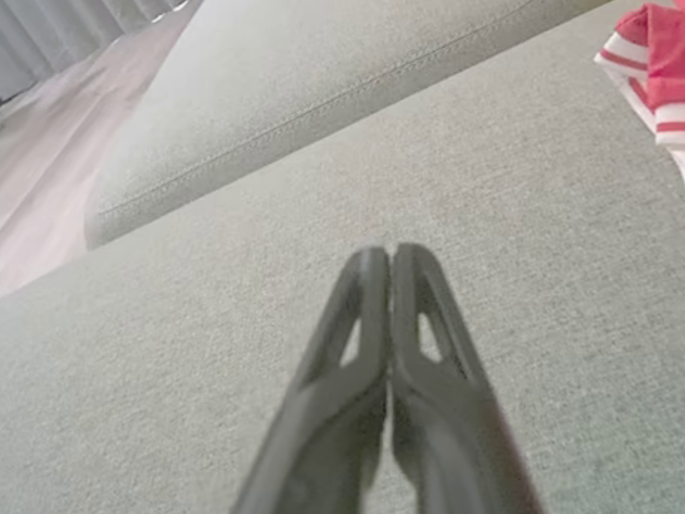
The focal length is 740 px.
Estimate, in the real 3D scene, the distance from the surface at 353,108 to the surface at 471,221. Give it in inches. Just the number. 14.5
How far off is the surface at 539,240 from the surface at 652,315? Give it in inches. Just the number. 2.3
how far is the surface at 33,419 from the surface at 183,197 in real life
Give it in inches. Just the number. 14.2
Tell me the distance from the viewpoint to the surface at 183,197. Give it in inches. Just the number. 27.3
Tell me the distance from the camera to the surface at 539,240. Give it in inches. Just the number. 10.4
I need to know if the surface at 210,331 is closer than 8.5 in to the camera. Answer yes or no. no
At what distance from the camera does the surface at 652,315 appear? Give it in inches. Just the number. 8.5
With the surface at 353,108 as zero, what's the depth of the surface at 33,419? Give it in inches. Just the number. -11.0
